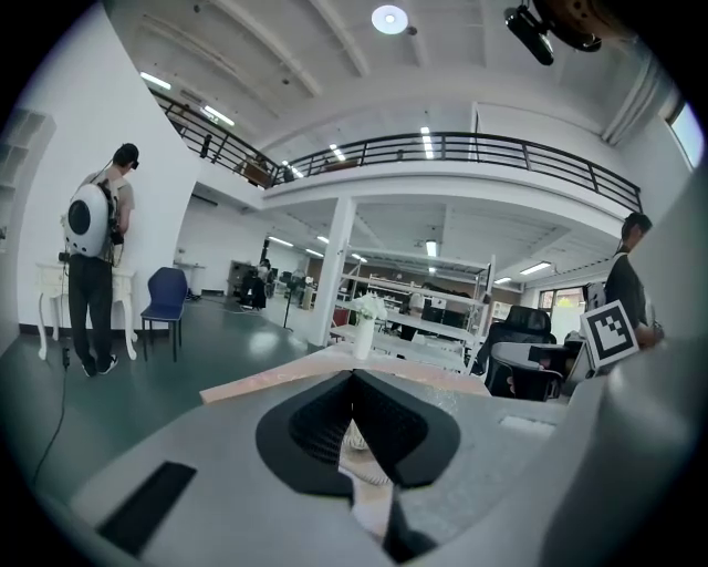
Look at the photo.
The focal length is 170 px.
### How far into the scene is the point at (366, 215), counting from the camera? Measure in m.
3.47

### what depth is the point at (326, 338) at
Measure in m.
2.44

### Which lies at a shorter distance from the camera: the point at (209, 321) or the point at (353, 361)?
point at (353, 361)

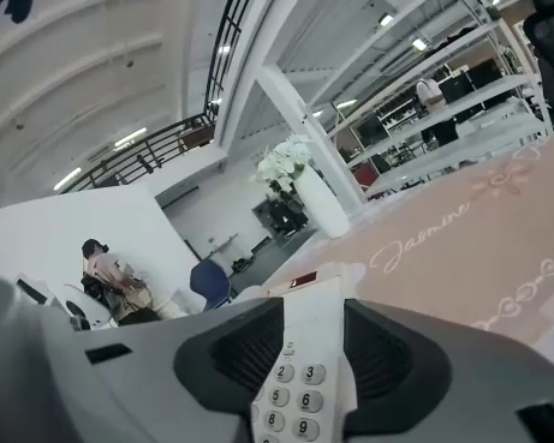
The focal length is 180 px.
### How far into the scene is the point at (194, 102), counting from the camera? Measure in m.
4.58

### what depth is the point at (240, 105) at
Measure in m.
2.54

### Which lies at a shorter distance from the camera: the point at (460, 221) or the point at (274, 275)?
point at (460, 221)

